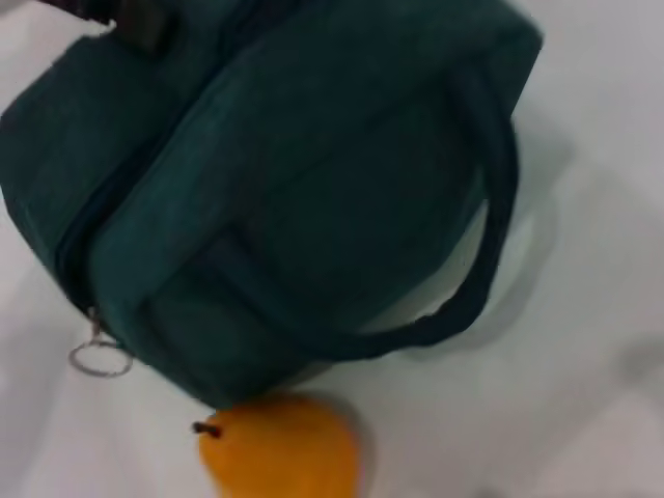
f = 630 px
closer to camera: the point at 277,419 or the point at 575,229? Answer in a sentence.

Of the point at 277,419 and the point at 575,229, the camera is closer to the point at 277,419.

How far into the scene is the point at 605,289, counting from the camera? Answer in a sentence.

Along the camera's viewing axis, the point at 605,289 is 36.2 cm out.

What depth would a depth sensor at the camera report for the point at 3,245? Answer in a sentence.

Looking through the camera, the point at 3,245 is about 48.4 cm away.

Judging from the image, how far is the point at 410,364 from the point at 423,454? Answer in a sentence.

The distance of the point at 410,364 from the point at 423,454 is about 5.1 cm.

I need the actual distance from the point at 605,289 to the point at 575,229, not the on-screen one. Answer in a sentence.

The vector from the point at 605,289 to the point at 575,229 has a length of 4.3 cm.

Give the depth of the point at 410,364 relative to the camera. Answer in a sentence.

The image puts the point at 410,364 at a depth of 35.6 cm.

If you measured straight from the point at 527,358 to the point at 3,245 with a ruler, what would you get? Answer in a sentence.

The actual distance between the point at 527,358 and the point at 3,245 is close to 39.0 cm.

